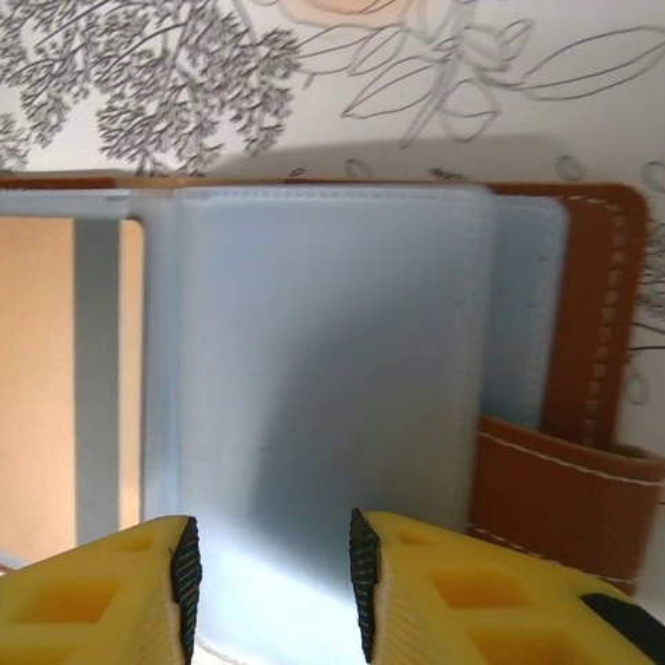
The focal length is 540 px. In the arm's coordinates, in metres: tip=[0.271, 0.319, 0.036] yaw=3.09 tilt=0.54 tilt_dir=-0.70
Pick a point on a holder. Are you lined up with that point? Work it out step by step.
Holder: at (596, 334)
Where the gripper would land: (296, 515)
Offset right in the picture ≈ 0.048 m
Offset up in the picture ≈ 0.036 m
Picture right, in the arm's axes = (cos(yaw), sin(yaw)) = (cos(3.09), sin(3.09)) = (-0.999, 0.052)
Picture up, in the arm's axes = (-sin(yaw), cos(yaw)) = (-0.052, -0.999)
Move = offset right × picture right + offset up × picture up = 0.048 × (-0.999, 0.052) + 0.036 × (-0.052, -0.999) = (-0.050, -0.033) m
Target = tip + move = (0.271, 0.319) + (-0.050, -0.033) = (0.221, 0.286) m
Length of the move = √((-0.050)² + (-0.033)²) = 0.060 m
Lined up (within 0.02 m)? 0.060 ≥ 0.02, so no
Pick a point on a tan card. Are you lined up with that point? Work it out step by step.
Tan card: at (21, 374)
Where the gripper would land: (296, 515)
Offset right in the picture ≈ -0.071 m
Offset up in the picture ≈ 0.022 m
Picture right, in the arm's axes = (cos(yaw), sin(yaw)) = (cos(3.09), sin(3.09)) = (-0.999, 0.052)
Picture up, in the arm's axes = (-sin(yaw), cos(yaw)) = (-0.052, -0.999)
Move = offset right × picture right + offset up × picture up = -0.071 × (-0.999, 0.052) + 0.022 × (-0.052, -0.999) = (0.070, -0.026) m
Target = tip + move = (0.271, 0.319) + (0.070, -0.026) = (0.341, 0.293) m
Length of the move = √(0.070² + (-0.026)²) = 0.075 m
Lined up (within 0.02 m)? 0.075 ≥ 0.02, so no
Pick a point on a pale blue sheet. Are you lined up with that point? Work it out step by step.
Pale blue sheet: at (319, 388)
Where the gripper would land: (296, 515)
Offset right in the picture ≈ 0.005 m
Offset up in the picture ≈ 0.025 m
Picture right, in the arm's axes = (cos(yaw), sin(yaw)) = (cos(3.09), sin(3.09)) = (-0.999, 0.052)
Picture up, in the arm's axes = (-sin(yaw), cos(yaw)) = (-0.052, -0.999)
Move = offset right × picture right + offset up × picture up = 0.005 × (-0.999, 0.052) + 0.025 × (-0.052, -0.999) = (-0.006, -0.025) m
Target = tip + move = (0.271, 0.319) + (-0.006, -0.025) = (0.265, 0.294) m
Length of the move = √((-0.006)² + (-0.025)²) = 0.026 m
Lined up (within 0.02 m)? 0.026 ≥ 0.02, so no
